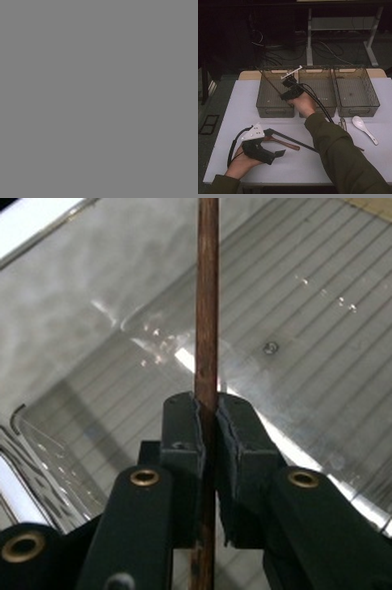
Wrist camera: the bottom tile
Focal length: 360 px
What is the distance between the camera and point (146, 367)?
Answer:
7.6 in.
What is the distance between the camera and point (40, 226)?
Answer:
9.9 in.
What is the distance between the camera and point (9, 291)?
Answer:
5.6 in.
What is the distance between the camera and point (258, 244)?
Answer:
8.7 in.
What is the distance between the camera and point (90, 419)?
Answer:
7.3 in.
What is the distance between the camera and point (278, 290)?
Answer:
8.1 in.
